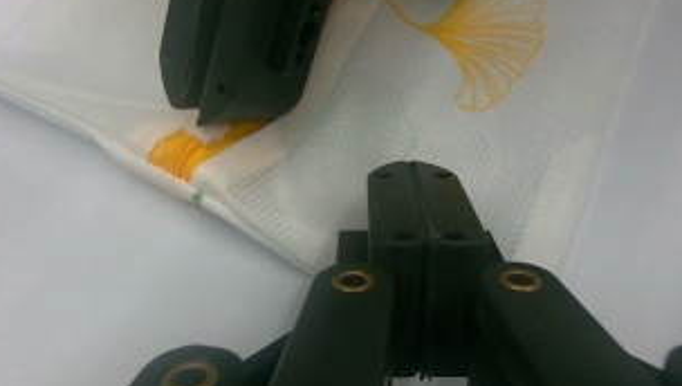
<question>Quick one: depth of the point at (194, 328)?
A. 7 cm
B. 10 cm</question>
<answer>B</answer>
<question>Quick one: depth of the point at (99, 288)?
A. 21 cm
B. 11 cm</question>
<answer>B</answer>
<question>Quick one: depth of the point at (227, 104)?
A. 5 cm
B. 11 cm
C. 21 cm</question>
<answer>B</answer>
